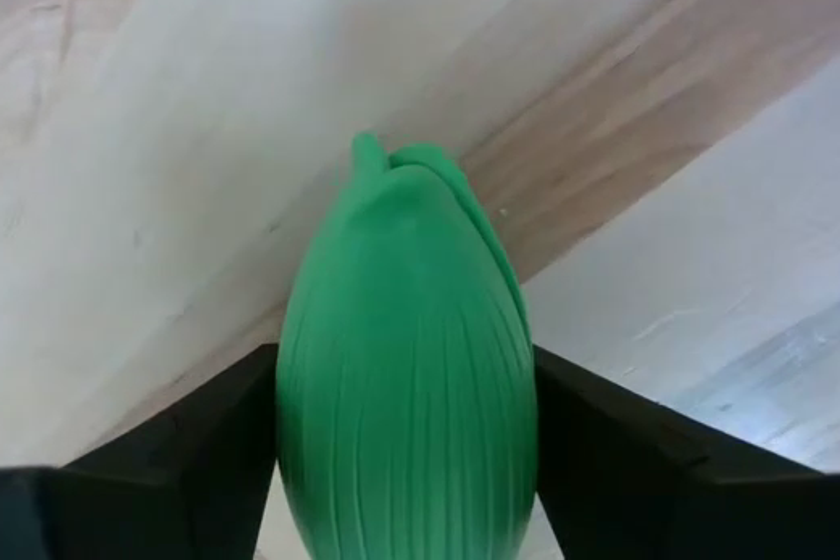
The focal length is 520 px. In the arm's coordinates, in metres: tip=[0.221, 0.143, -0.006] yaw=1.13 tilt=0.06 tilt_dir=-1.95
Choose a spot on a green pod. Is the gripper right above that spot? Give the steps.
Green pod: at (408, 389)
Where the gripper would land: (392, 366)
Offset right in the image ≈ 0.002 m
Offset up in the image ≈ 0.015 m, after correcting for the viewing angle (in raw pixels, the point is below the landing spot)
Image right, in the arm's axes = (cos(yaw), sin(yaw)) = (cos(1.13), sin(1.13)) = (0.427, 0.904)
Image up, in the arm's axes = (-sin(yaw), cos(yaw)) = (-0.904, 0.427)
Move = offset right × image right + offset up × image up = 0.002 × (0.427, 0.904) + 0.015 × (-0.904, 0.427) = (-0.013, 0.008) m
Target = tip + move = (0.221, 0.143) + (-0.013, 0.008) = (0.208, 0.151) m
Distance to move = √((-0.013)² + 0.008²) = 0.015 m
Lined up (within 0.02 m)? 0.015 < 0.02, so yes
